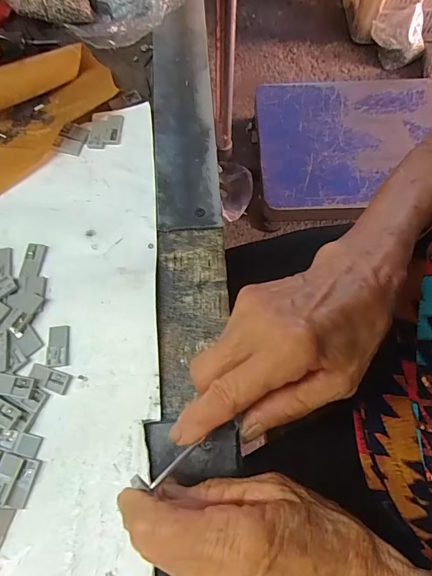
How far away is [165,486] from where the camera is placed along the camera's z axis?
18.8cm

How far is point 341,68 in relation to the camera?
4.318 feet

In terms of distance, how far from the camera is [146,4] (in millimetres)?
380

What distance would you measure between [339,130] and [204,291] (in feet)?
3.030

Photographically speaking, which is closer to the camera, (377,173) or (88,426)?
(88,426)

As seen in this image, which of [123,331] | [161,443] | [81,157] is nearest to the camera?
[161,443]

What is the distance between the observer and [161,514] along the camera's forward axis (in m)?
0.155

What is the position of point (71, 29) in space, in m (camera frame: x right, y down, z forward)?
(-0.141, -0.253, 0.383)

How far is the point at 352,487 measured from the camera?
409mm

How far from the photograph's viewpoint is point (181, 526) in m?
0.151

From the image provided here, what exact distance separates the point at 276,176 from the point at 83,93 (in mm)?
730

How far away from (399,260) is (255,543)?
6.24 inches

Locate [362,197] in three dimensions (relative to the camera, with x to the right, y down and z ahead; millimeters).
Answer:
(359, -222, 961)

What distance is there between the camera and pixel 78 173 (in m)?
0.330

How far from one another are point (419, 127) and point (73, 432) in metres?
1.119

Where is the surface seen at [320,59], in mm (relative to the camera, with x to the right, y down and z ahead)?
(358, -784, 1347)

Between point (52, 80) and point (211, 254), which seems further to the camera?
point (52, 80)

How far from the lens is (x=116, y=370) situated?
0.261m

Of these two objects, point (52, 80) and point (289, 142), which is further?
point (289, 142)

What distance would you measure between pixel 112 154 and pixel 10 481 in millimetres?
255

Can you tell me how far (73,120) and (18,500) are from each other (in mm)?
296

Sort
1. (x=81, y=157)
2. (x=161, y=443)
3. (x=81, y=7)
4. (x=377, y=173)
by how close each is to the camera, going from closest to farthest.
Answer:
(x=161, y=443) → (x=81, y=157) → (x=81, y=7) → (x=377, y=173)

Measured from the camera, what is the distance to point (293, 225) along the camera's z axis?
3.473 ft
